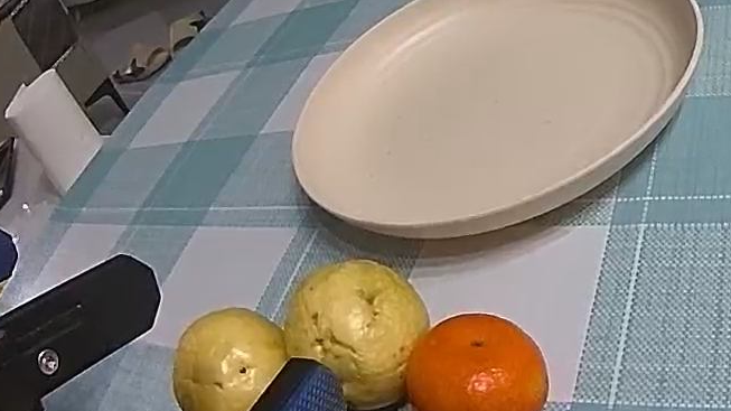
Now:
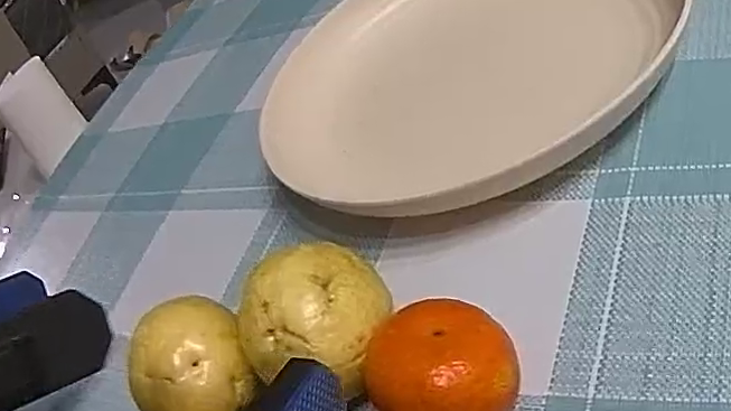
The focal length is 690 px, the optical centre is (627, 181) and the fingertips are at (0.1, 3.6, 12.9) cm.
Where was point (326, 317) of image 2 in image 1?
[372, 329]
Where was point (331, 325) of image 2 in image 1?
[377, 336]
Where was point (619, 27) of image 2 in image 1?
[632, 65]
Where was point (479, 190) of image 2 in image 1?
[506, 216]
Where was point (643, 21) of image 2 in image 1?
[655, 60]
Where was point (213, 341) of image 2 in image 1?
[259, 349]
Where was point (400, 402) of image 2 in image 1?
[442, 406]
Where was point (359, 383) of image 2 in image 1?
[400, 389]
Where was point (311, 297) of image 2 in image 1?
[358, 310]
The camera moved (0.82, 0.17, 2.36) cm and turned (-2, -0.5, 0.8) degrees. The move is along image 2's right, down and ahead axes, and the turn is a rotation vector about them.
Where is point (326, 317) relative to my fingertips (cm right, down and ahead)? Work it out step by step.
Same point in image 1: (372, 329)
Lens distortion: too large to triangulate
Depth by eye ≈ 18.4 cm
Right of the camera ≈ -8.7 cm
Down from the camera ≈ 4.0 cm
From the fingertips = (right, down, depth) - fingertips = (-8.7, 4.0, 18.4) - (0.1, 3.6, 12.9) = (-8.8, 0.4, 5.5) cm
Between the fingers? no
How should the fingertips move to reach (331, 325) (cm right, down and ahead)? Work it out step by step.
Same point in image 1: (377, 336)
Lens distortion: too large to triangulate
Depth by eye ≈ 18.4 cm
Right of the camera ≈ -8.6 cm
Down from the camera ≈ 4.2 cm
From the fingertips = (right, down, depth) - fingertips = (-8.6, 4.2, 18.4) - (0.1, 3.6, 12.9) = (-8.7, 0.6, 5.5) cm
Between the fingers? no
